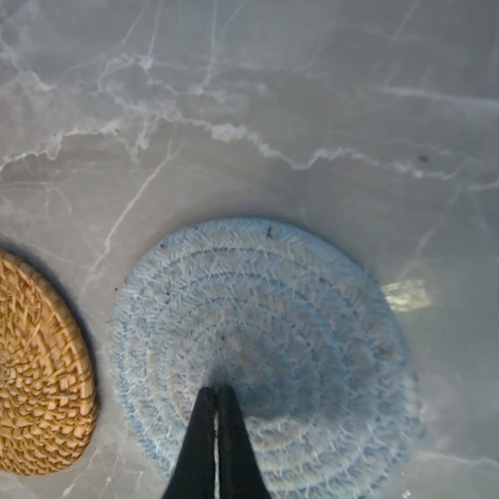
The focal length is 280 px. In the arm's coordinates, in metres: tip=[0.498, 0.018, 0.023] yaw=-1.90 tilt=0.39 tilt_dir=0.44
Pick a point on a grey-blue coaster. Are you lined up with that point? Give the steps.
Grey-blue coaster: pixel (262, 310)
Going straight down, the gripper lands at: (224, 383)
Offset right in the image ~ 0.014 m
Offset up in the image ~ 0.031 m
Image right, in the arm's axes = (cos(yaw), sin(yaw)) = (cos(-1.90), sin(-1.90)) = (-0.323, -0.946)
Image up, in the arm's axes = (-sin(yaw), cos(yaw)) = (0.946, -0.323)
Move = offset right * image right + offset up * image up = 0.014 * (-0.323, -0.946) + 0.031 * (0.946, -0.323) = (0.025, -0.023) m
Target = tip + move = (0.498, 0.018) + (0.025, -0.023) = (0.523, -0.005) m
Length of the move = sqrt(0.025**2 + (-0.023)**2) = 0.034 m
Lined up (within 0.02 m)? 0.034 >= 0.02, so no
